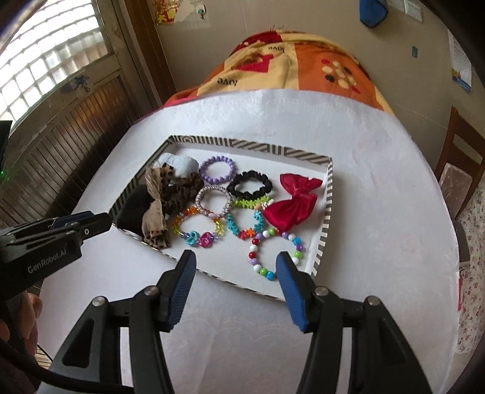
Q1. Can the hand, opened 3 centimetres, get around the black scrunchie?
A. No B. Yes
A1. A.

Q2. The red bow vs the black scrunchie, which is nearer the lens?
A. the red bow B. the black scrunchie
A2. A.

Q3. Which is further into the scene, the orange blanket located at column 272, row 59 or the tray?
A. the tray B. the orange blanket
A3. B.

